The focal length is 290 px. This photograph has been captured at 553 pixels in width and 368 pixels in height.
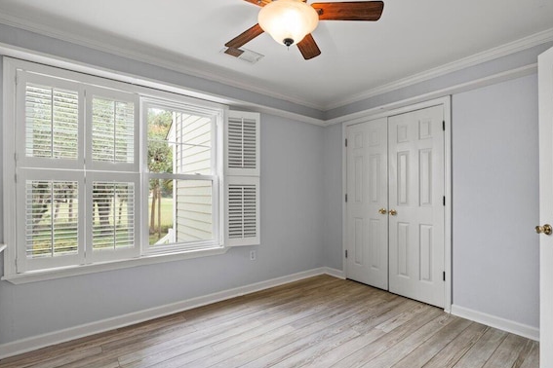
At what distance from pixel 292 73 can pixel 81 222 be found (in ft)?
8.25

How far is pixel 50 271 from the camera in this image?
236cm

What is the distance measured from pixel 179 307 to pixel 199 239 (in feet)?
2.35

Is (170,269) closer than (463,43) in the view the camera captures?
No

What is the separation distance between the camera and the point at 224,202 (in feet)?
10.9

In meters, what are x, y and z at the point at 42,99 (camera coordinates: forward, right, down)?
(2.38, -1.85, -0.67)

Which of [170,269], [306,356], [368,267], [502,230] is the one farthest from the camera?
[368,267]

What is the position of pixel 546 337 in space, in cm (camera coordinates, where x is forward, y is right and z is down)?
(181, 182, 104)

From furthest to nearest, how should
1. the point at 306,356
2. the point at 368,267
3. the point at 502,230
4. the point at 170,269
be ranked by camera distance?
the point at 368,267 > the point at 170,269 > the point at 502,230 > the point at 306,356

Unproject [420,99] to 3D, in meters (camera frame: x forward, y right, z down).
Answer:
(3.09, 1.59, -0.92)

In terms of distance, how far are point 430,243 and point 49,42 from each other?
3.99 metres

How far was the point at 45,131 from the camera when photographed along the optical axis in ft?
7.83

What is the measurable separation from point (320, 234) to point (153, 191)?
246 centimetres

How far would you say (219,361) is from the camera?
2.08 meters

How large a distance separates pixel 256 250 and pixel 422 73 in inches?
110

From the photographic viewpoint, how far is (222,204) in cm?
332

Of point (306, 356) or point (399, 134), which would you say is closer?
point (306, 356)

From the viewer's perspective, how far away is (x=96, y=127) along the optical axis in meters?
2.61

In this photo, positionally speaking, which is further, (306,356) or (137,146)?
(137,146)

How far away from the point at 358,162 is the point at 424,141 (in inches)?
36.5

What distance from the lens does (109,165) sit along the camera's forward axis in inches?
104

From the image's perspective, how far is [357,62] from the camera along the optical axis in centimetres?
292

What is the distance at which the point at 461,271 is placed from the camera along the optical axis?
2776 mm
